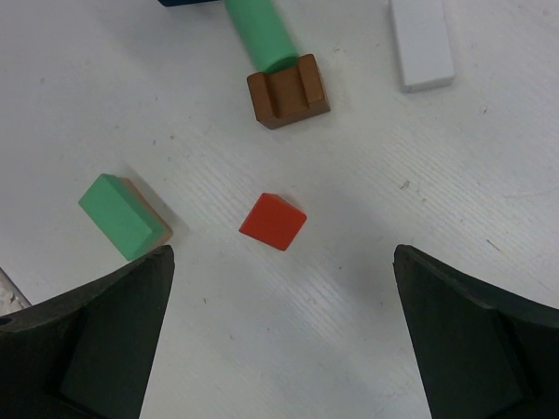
Robot, how far forward along the gripper's pointing direction is the notched brown block @ 287,97 from your fingertips?
A) 6.1 cm
B) 22.0 cm
C) 11.6 cm
C)
Robot, how far forward along the gripper's pointing direction is the green cylinder from your fingertips?
A) 63.7 cm
B) 15.5 cm
C) 31.4 cm
B)
Robot, how far forward along the gripper's pointing direction is the green block @ 117,211 from your fingertips?
A) 5.0 cm
B) 7.4 cm
B)
Does the hand's line of travel pass the green cylinder at a distance of 1 cm or less?
A) Yes
B) No
B)
What's the left-right separation from the fingertips to the green block @ 117,211?
A) right by 11.8 cm
B) left by 11.8 cm
B)
